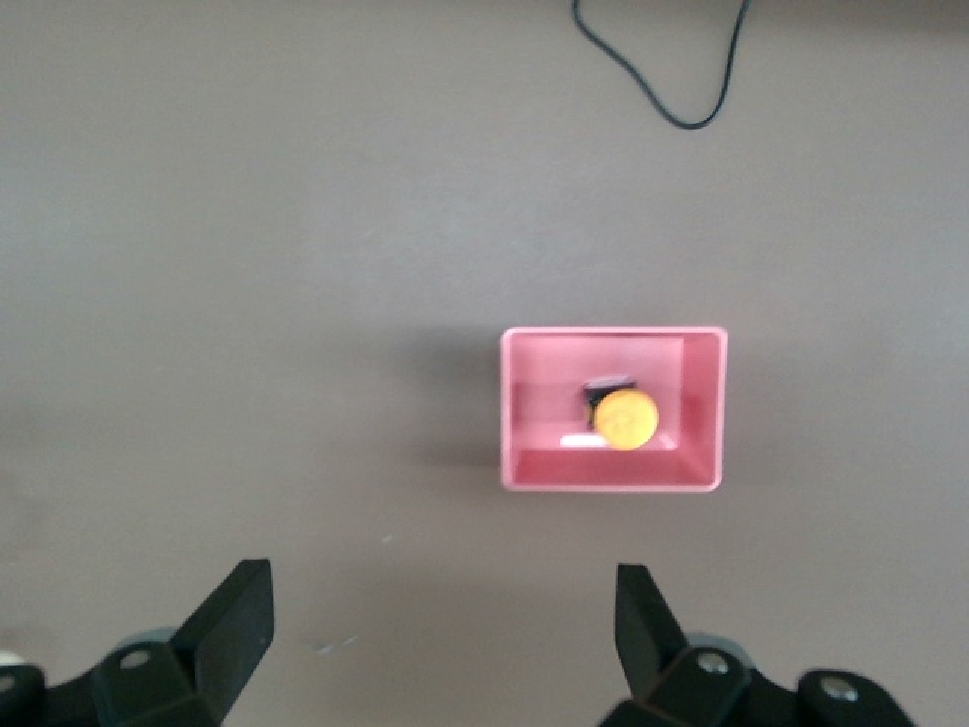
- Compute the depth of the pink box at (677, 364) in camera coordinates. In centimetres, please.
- 44.7 centimetres.
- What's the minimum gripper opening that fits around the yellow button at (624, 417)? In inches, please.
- 1.5 inches.
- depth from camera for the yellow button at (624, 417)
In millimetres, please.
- 370 millimetres.
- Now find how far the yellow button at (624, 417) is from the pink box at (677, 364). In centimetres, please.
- 10.3 centimetres.
